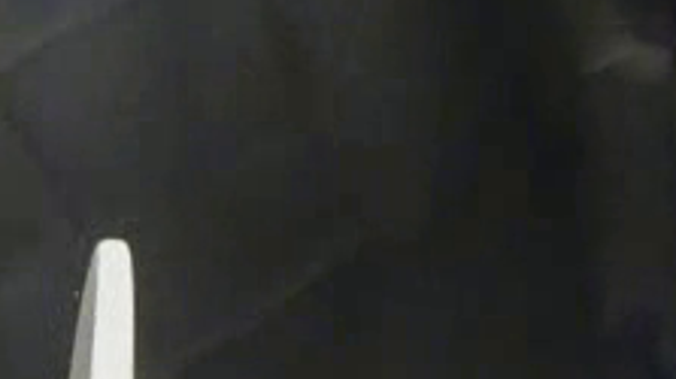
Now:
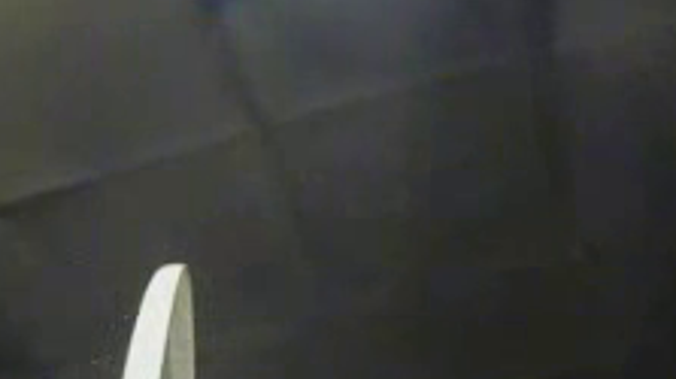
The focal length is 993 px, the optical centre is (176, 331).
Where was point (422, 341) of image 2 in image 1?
[199, 255]
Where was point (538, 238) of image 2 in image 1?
[290, 128]
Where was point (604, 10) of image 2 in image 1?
out of view
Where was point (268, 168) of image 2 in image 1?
out of view
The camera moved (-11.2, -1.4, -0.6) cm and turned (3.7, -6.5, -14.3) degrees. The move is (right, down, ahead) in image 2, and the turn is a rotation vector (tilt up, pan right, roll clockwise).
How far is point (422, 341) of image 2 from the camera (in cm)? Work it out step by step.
In image 1: (199, 255)
Lens distortion: too large to triangulate
Estimated depth ≈ 107.5 cm
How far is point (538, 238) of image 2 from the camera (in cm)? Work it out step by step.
In image 1: (290, 128)
Lens distortion: too large to triangulate
Estimated depth ≈ 107.7 cm
